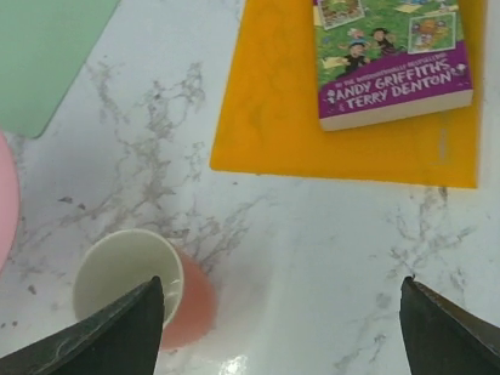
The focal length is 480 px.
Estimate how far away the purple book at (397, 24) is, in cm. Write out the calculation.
Real size ≈ 12.8 cm
Endpoints: (316, 39), (459, 14)
Size in pixels = √((459 - 316)² + (39 - 14)²) = 145 px
Depth = focal length × real size / size in pixels = 480 × 12.8 / 145 = 42.4 cm
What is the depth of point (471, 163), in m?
0.40
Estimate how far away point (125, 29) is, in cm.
52.7
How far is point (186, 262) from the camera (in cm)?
32.9
